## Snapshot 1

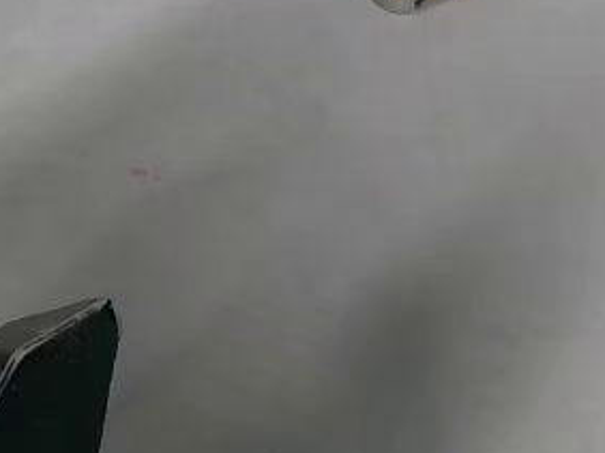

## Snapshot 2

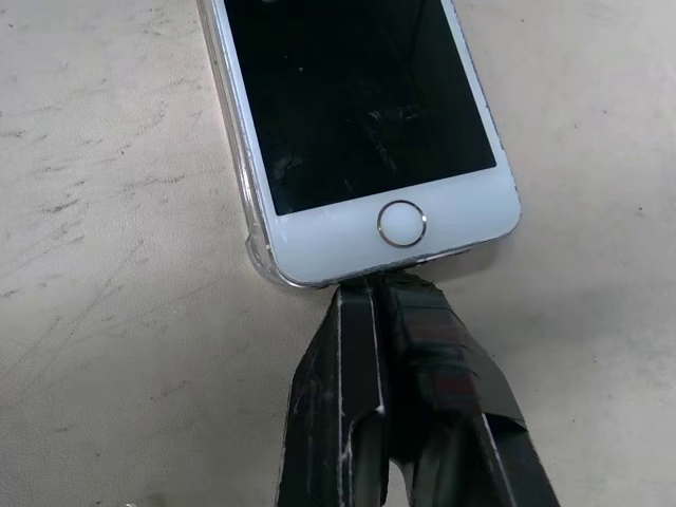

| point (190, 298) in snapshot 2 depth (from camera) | 9.5 cm |
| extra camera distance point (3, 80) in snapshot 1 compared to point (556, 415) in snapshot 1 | 5.5 cm |
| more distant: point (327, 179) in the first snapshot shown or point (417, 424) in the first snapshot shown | Point (327, 179) in the first snapshot shown |
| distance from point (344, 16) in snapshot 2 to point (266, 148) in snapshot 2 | 3.8 cm |
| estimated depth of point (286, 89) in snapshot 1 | 23.2 cm |
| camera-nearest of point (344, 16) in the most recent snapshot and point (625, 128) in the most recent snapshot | Point (344, 16) in the most recent snapshot |
